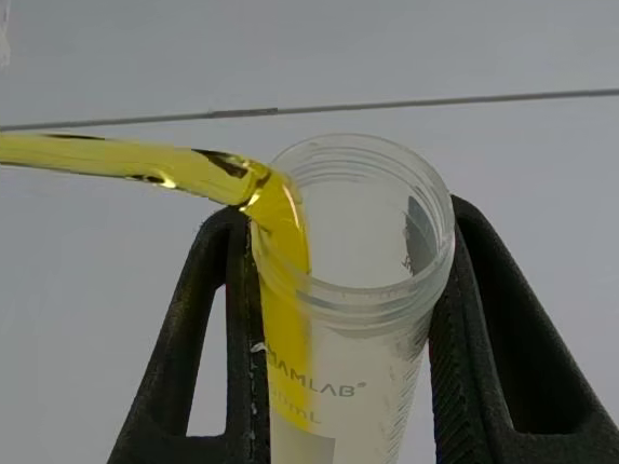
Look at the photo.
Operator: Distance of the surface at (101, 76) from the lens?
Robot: Close to 0.434 m.
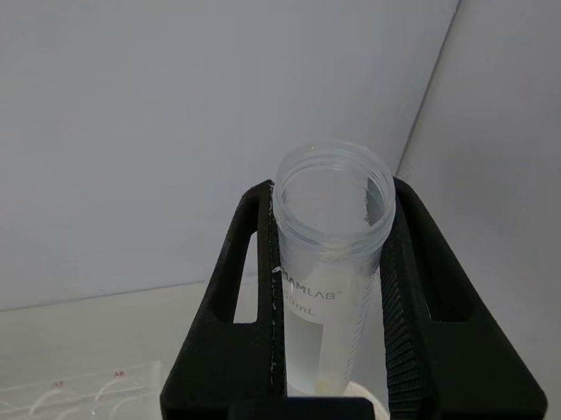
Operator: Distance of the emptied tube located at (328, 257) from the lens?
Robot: Close to 0.134 m.
